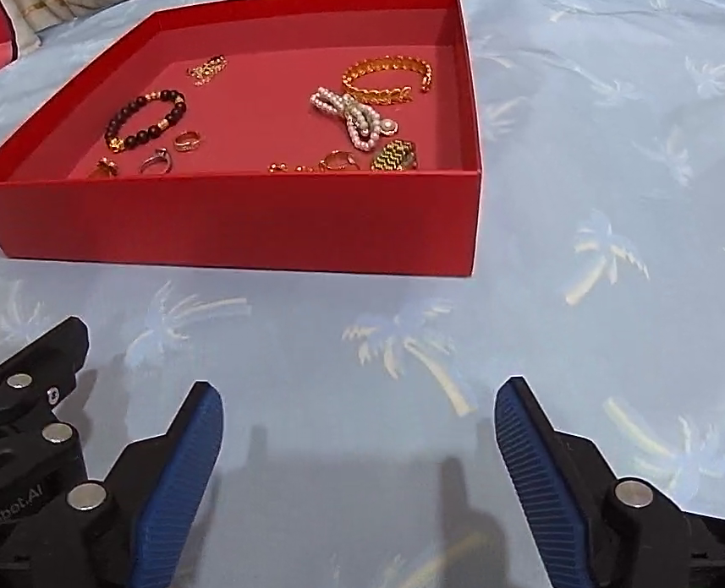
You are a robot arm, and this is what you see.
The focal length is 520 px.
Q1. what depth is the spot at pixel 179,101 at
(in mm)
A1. 318

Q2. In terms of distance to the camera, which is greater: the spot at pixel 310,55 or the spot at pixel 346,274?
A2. spot at pixel 310,55

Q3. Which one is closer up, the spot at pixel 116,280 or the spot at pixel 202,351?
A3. spot at pixel 202,351

